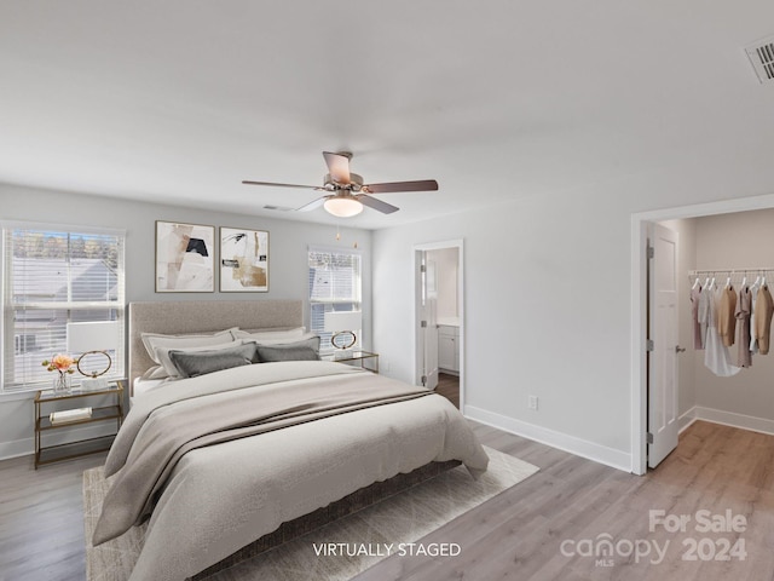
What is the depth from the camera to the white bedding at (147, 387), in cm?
357.0
